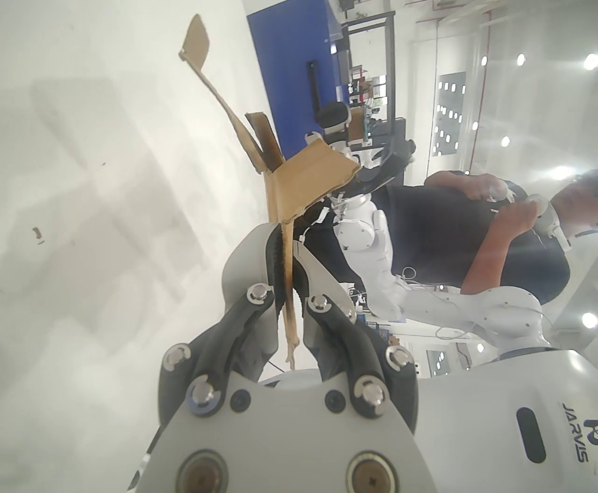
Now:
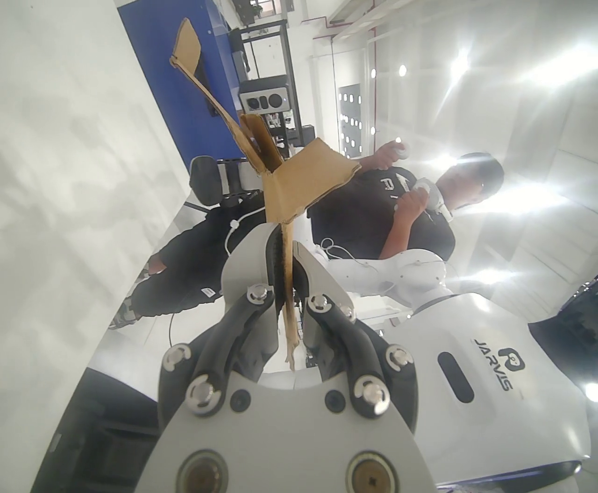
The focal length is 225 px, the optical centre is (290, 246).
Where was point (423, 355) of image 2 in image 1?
[502, 406]
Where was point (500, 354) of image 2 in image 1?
[585, 424]
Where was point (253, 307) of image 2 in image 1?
on the gripper
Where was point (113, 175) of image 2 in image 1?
[234, 182]
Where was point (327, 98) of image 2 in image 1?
[425, 87]
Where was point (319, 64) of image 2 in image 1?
[420, 49]
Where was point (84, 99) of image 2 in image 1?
[219, 115]
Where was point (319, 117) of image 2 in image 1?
[412, 108]
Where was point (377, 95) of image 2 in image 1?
[486, 85]
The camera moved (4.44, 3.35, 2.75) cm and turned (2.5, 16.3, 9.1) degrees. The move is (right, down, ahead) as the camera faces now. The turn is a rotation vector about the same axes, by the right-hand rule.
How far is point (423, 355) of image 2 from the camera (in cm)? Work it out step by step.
In image 1: (502, 406)
Lens distortion: too large to triangulate
Depth by eye ≈ 35.0 cm
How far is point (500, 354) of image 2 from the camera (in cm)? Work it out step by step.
In image 1: (585, 424)
Lens distortion: too large to triangulate
Depth by eye ≈ 29.2 cm
